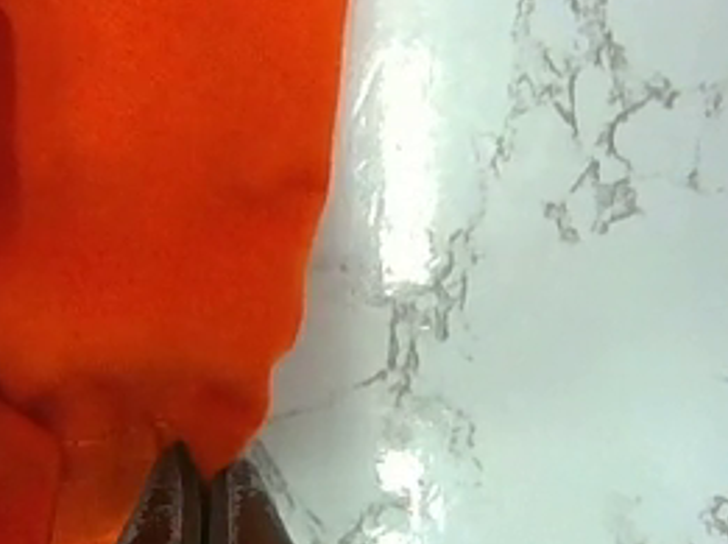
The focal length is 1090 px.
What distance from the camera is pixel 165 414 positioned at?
143 mm

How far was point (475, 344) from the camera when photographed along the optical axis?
0.152 metres

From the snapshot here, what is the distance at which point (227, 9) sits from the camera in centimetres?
13.4

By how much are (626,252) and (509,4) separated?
37 mm

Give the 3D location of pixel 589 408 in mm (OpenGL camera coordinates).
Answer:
(31, -19, -157)

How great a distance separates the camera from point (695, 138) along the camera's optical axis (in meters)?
0.150

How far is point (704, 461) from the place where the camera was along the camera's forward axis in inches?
6.32

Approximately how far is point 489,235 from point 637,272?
0.021m

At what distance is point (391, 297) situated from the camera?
0.491 ft

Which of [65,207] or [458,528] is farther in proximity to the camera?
[458,528]

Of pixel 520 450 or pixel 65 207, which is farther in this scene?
pixel 520 450

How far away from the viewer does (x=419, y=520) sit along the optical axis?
0.516 ft

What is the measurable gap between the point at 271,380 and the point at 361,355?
0.013 meters

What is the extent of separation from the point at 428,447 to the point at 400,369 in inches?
0.49

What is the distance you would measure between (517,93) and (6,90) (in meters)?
0.065

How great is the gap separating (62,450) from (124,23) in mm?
57

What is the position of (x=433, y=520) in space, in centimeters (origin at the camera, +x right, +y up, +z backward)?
(1.0, -3.6, -15.8)

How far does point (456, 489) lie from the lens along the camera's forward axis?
157mm

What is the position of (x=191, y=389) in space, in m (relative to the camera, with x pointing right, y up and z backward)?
(-0.023, -0.015, -0.142)

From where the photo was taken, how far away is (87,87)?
133 millimetres
